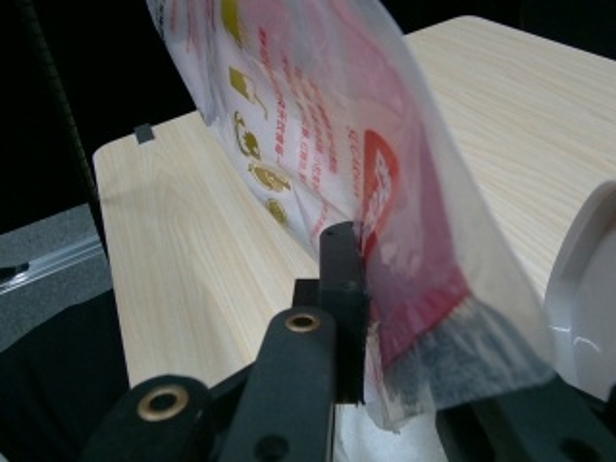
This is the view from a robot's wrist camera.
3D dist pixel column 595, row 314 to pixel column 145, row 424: 0.132 m.
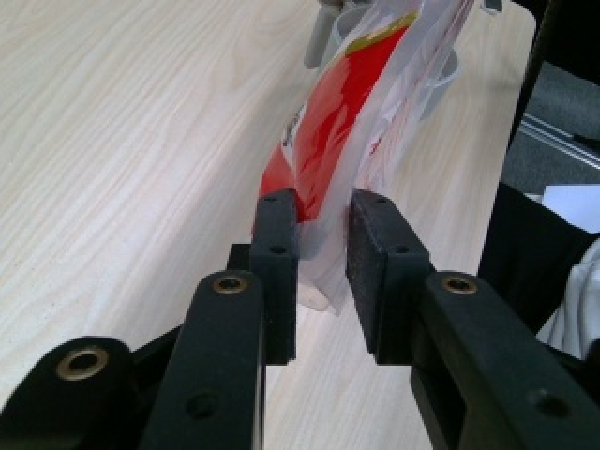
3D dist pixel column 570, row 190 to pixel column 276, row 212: 1.174 m.
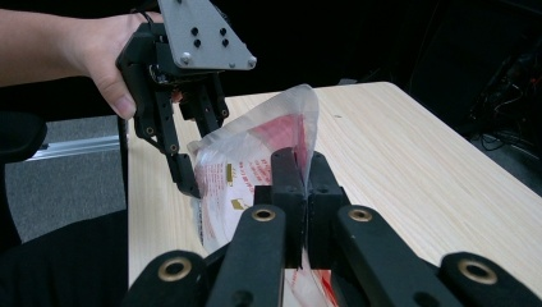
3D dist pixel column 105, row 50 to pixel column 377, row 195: 0.372 m.
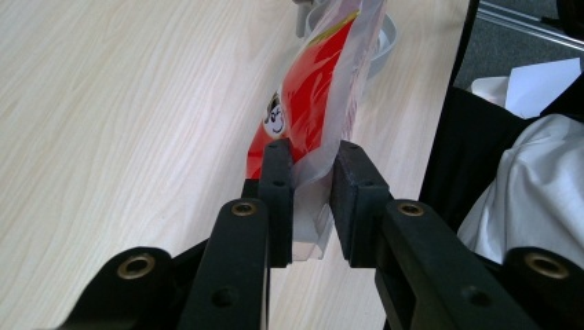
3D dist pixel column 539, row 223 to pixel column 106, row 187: 0.465 m.
